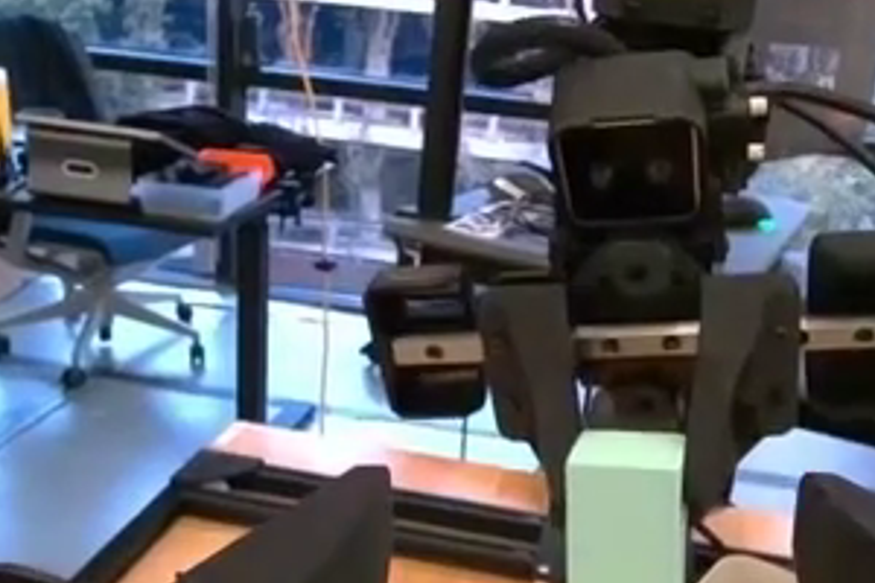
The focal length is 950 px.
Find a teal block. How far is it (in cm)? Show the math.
Location: (622, 462)
Endpoints: (567, 555), (683, 555)
Apparent span = 683 - 567 = 116 px
Real span ≈ 3.1 cm
Depth = focal length * real span / apparent span = 950 * 3.1 / 116 = 25.4 cm
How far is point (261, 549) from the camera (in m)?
0.083
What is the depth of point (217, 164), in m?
2.102
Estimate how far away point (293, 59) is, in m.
3.470
